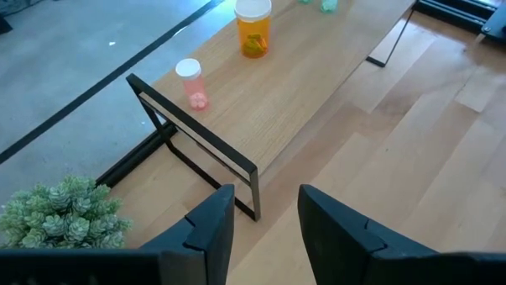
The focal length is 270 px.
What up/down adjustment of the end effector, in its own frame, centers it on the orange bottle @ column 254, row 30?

0.084 metres up

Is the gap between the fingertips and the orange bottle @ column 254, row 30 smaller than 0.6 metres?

Yes

